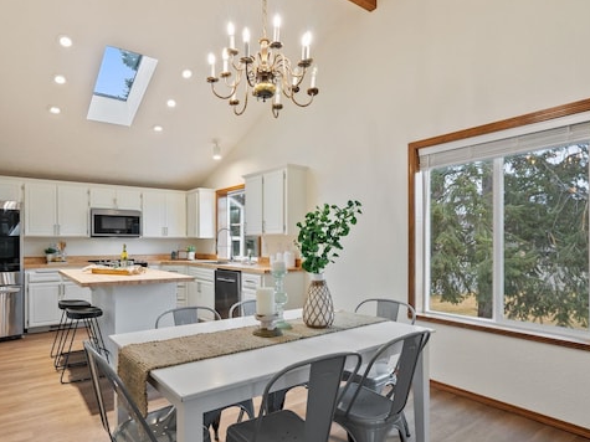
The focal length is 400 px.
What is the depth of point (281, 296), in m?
2.199
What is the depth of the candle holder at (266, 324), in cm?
207.8
